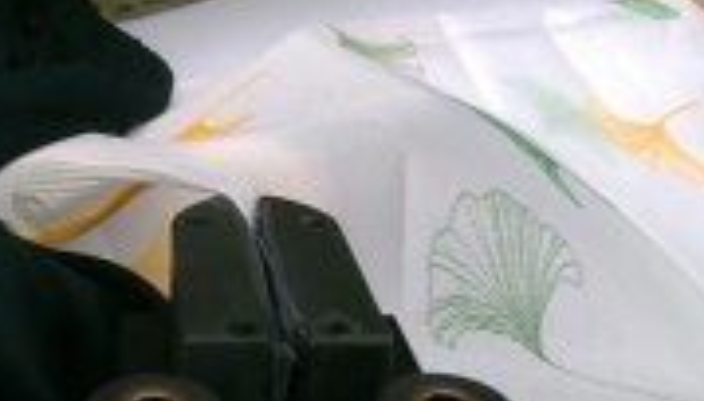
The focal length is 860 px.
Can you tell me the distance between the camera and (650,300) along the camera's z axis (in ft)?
0.991

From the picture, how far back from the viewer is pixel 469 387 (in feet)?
0.249

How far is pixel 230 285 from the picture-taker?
88mm

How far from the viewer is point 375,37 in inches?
14.53

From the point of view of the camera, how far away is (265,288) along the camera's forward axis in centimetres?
9.0

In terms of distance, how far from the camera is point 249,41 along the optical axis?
343 millimetres

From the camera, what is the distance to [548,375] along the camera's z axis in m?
0.267

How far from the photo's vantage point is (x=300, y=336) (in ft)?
0.269

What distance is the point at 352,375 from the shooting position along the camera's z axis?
0.081 m
